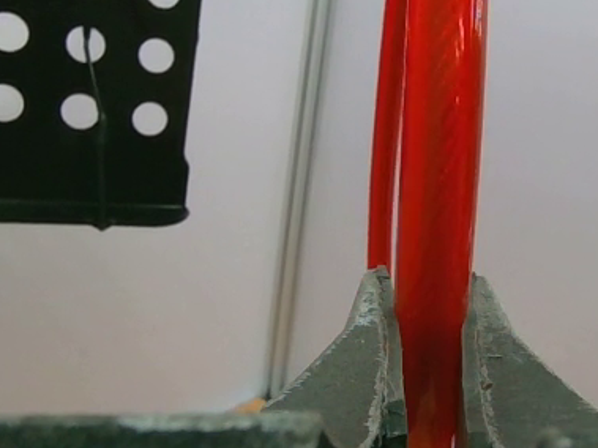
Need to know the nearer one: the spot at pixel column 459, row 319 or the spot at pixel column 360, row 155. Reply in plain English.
Checking the spot at pixel column 459, row 319 against the spot at pixel column 360, row 155, the one with less depth is the spot at pixel column 459, row 319.
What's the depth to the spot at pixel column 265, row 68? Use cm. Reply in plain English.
Judging by eye, the spot at pixel column 265, row 68 is 99.4cm from the camera.
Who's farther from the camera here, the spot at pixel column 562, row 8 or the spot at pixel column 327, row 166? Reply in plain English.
Of the spot at pixel column 562, row 8 and the spot at pixel column 327, row 166, the one sitting further away is the spot at pixel column 327, row 166.
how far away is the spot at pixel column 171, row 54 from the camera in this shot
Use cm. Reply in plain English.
The distance between the lens and the spot at pixel column 171, row 54 is 48.5cm.
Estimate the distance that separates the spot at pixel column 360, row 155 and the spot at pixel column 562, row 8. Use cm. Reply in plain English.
Between the spot at pixel column 360, row 155 and the spot at pixel column 562, row 8, the distance is 36.2cm.
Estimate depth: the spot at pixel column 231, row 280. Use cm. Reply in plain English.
The spot at pixel column 231, row 280 lies at roughly 104.7cm from the camera.
